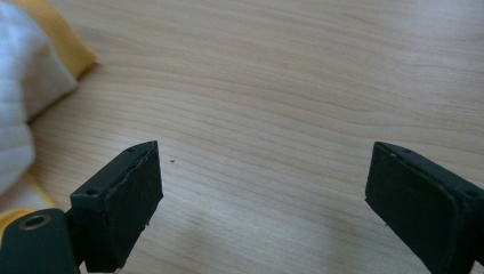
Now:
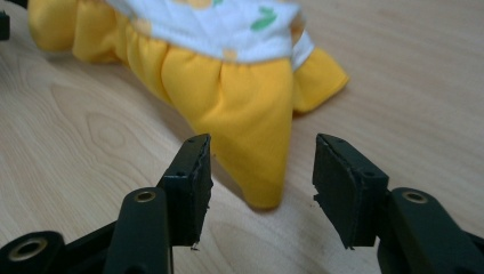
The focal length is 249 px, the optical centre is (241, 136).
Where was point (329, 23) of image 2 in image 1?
[168, 13]
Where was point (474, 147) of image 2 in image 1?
[286, 98]
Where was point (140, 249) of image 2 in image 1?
on the gripper
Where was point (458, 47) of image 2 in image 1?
[276, 16]
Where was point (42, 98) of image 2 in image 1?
out of view
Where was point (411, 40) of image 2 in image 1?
[240, 16]
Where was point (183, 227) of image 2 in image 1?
on the gripper
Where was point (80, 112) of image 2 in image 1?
out of view
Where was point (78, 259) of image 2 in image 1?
on the gripper
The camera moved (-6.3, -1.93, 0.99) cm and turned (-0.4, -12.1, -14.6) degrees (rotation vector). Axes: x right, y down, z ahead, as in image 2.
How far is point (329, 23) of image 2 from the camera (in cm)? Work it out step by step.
In image 1: (168, 13)
Lens distortion: small
Corrected for the turn = (168, 13) rotated by (0.4, 12.1, 14.6) degrees = (254, 6)
Parallax in x = 254 - 329 = -75 px
Pixels from centre = 254 - 241 = 13 px
Depth = (focal length * move right - pixels from centre * move ahead) / parallax = (249 * (-6.3) - 13 * 0.99) / (-75) = (-1568.7 - 12.87) / (-75) = -1581.57 / (-75) = 21.1 cm
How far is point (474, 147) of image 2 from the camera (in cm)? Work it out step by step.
In image 1: (286, 98)
Lens distortion: small
Corrected for the turn = (286, 98) rotated by (0.4, 12.1, 14.6) degrees = (352, 114)
Parallax in x = 352 - 474 = -122 px
Pixels from centre = 352 - 241 = 111 px
Depth = (focal length * move right - pixels from centre * move ahead) / parallax = (249 * (-6.3) - 111 * 0.99) / (-122) = (-1568.7 - 109.89) / (-122) = -1678.59 / (-122) = 13.8 cm
